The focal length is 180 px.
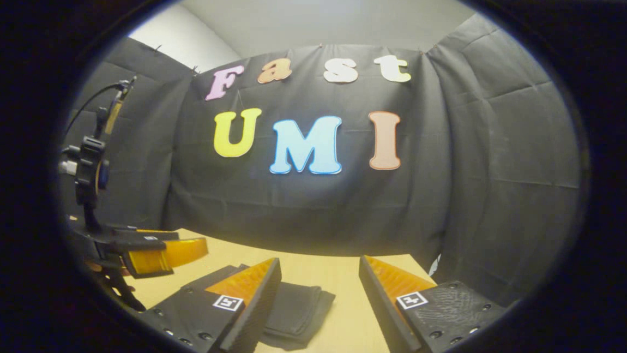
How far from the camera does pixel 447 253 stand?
550 millimetres

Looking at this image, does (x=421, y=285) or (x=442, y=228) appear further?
(x=442, y=228)

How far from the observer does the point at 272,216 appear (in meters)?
0.772

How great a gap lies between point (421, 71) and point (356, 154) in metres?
0.770

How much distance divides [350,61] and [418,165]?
763mm

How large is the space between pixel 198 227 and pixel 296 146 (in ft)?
2.716

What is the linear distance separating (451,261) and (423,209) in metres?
0.325

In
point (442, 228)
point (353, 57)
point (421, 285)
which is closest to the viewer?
point (421, 285)

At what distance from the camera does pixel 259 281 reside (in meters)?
0.097

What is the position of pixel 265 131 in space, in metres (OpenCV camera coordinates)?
(-0.241, -0.252, 0.821)

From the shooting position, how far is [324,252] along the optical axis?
72.8 centimetres

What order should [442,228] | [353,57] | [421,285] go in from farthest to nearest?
[353,57] → [442,228] → [421,285]

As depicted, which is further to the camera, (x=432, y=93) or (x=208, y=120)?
(x=208, y=120)

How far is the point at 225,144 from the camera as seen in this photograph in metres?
0.849

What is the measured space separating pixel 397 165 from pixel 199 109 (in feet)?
4.116

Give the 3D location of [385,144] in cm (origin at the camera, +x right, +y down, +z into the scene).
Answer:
(32.1, -16.5, 72.7)

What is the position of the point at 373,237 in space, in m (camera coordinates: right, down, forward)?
(0.268, 0.311, 0.714)

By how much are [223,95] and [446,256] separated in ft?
5.261

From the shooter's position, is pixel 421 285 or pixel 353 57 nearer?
pixel 421 285

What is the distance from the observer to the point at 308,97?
2.630ft

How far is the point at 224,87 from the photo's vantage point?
900 millimetres

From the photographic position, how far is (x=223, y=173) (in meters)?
0.847

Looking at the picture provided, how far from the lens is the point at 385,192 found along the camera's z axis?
720mm
